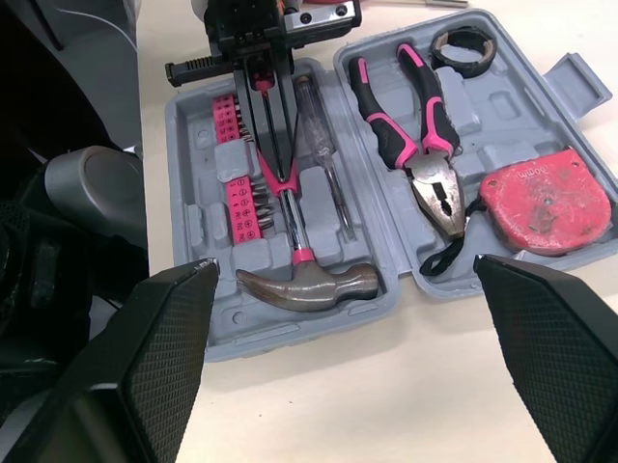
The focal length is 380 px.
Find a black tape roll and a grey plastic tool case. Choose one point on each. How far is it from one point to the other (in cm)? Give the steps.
Black tape roll: at (468, 38), depth ≈ 27.3 cm
Grey plastic tool case: at (514, 115), depth ≈ 24.0 cm
Difference in the image plane ≈ 6.8 cm
Depth difference = 27.3 − 24.0 = 3.3 cm
Straight-line distance = √(difference in the image plane² + depth difference²) = √(6.8² + 3.3²) = 7.6 cm
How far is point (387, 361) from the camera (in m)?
0.20
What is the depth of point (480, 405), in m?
0.18
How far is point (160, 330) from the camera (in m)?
0.07
